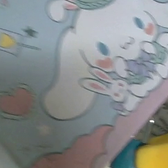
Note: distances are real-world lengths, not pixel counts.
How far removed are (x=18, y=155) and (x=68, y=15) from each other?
74mm

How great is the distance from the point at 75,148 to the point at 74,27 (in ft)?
0.201

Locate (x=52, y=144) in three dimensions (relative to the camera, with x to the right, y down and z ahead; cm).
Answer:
(-1.3, 2.6, 11.7)

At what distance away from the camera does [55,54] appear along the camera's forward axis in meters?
0.131

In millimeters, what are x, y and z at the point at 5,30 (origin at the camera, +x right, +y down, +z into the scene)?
(-35, -24, 124)

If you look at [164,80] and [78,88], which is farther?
[164,80]

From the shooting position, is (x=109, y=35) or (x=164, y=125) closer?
(x=109, y=35)

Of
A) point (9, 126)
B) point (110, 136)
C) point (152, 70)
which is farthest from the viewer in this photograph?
point (152, 70)

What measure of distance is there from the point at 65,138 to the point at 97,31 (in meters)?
0.060

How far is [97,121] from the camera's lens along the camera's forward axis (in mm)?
131

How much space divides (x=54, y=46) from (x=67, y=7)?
0.080 feet

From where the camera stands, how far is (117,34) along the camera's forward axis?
152 millimetres

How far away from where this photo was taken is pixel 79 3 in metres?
0.146

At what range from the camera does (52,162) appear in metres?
0.114

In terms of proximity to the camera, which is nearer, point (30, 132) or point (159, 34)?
point (30, 132)

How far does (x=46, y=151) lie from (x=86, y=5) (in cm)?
8.0

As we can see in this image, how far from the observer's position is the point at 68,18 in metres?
0.140

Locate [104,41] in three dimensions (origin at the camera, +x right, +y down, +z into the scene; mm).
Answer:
(11, -23, 146)

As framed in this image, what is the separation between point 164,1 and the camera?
0.182m

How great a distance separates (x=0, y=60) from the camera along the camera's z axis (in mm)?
119

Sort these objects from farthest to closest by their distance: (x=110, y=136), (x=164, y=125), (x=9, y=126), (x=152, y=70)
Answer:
(x=164, y=125) > (x=152, y=70) > (x=110, y=136) > (x=9, y=126)

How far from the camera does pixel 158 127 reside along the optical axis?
0.808 ft

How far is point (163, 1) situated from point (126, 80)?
2.77 inches
